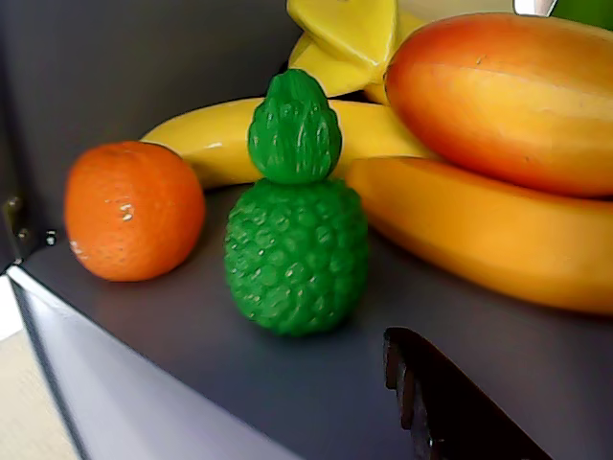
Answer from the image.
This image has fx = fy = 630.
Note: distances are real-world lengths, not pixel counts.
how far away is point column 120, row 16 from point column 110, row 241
0.115 meters
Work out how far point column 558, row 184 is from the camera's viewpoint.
0.173 meters
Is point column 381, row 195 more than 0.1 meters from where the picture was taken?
yes
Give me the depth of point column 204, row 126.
0.277 meters
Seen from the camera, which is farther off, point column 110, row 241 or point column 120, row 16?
point column 120, row 16
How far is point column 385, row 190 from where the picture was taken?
0.209 meters
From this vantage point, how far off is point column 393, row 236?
0.208 meters
